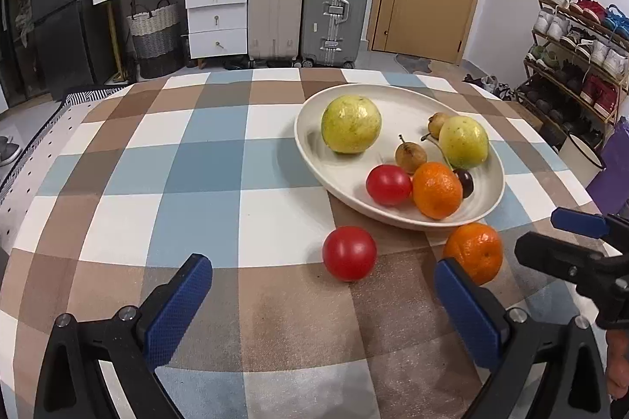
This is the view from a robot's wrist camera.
Input: In the real world, how wide is the red tomato at pixel 349,251 (cm)?
Output: 3.0 cm
Input: Along the viewing direction, how far away is the white plate at pixel 405,110 (cm)?
Output: 29.2 cm
